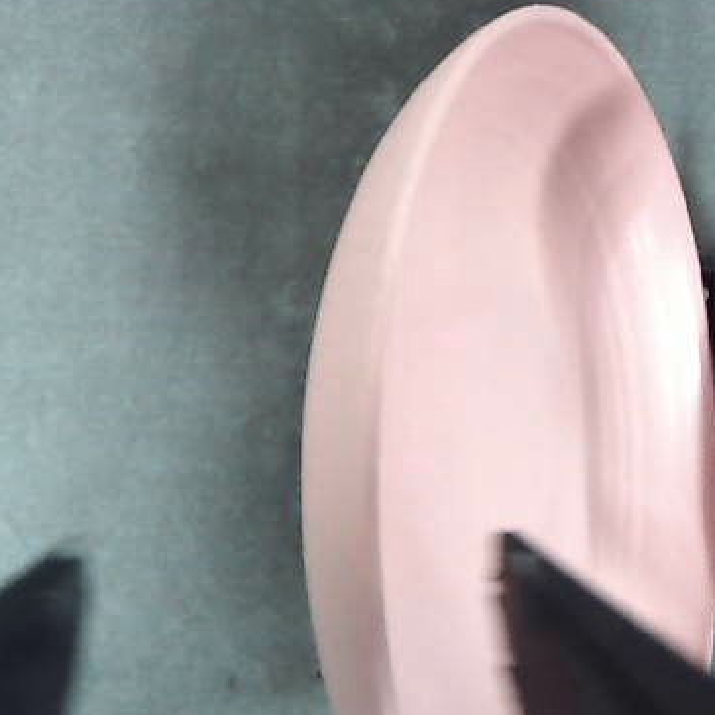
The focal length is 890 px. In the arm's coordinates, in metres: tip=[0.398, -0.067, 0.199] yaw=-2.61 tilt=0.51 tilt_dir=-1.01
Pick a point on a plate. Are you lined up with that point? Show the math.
Plate: pixel (509, 376)
Spot straight below the gripper: (300, 554)
Error right in the image ≈ 0.055 m
Error up in the image ≈ 0.040 m
Image right, in the arm's axes = (cos(yaw), sin(yaw)) = (cos(-2.61), sin(-2.61)) = (-0.862, -0.507)
Image up, in the arm's axes = (-sin(yaw), cos(yaw)) = (0.507, -0.862)
Move = error right × image right + error up × image up = 0.055 × (-0.862, -0.507) + 0.040 × (0.507, -0.862) = (-0.027, -0.062) m
New position = tip + move = (0.398, -0.067) + (-0.027, -0.062) = (0.371, -0.129) m
Length of the move = √((-0.027)² + (-0.062)²) = 0.068 m
Lined up (within 0.02 m)? 0.068 ≥ 0.02, so no
